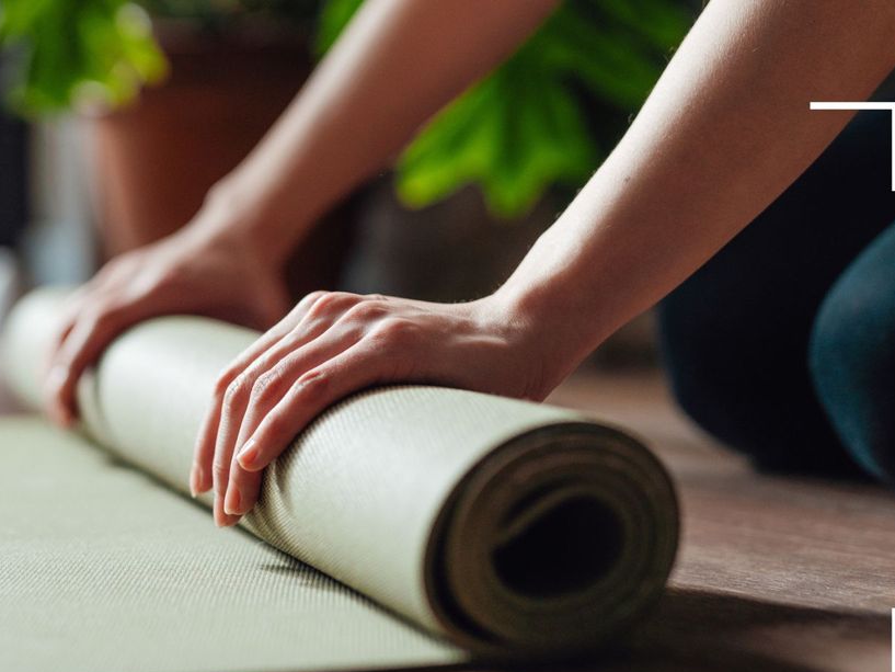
**Let me know whether the terracotta plant pot exceeds 0.13 m in width. Write 1 for yes and 0 for no.**
1

**From this vantage point, how far off is the terracotta plant pot in meters? Tell me briefly.**
2.04 m.

